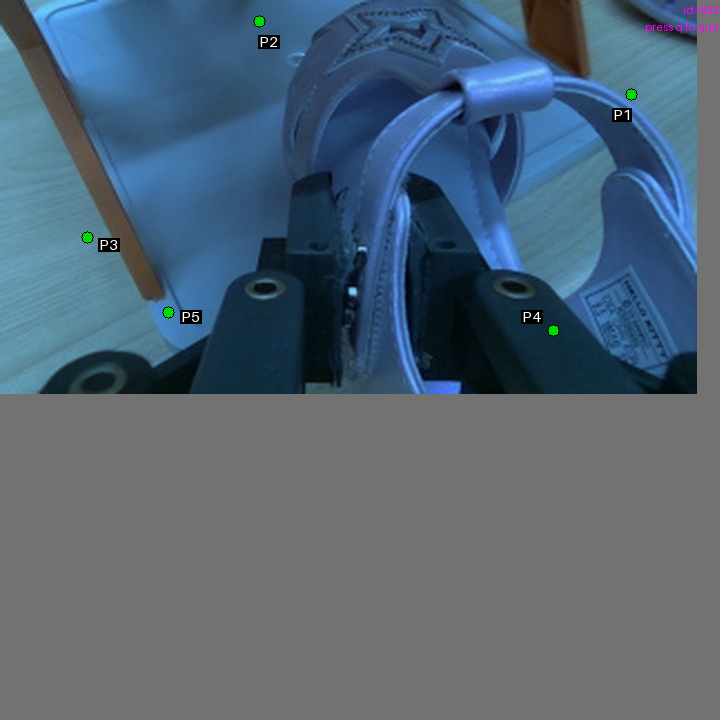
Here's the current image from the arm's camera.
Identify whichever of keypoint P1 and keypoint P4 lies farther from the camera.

Keypoint P1.

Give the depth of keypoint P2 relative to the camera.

11.3 in.

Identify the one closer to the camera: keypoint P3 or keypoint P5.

Keypoint P5.

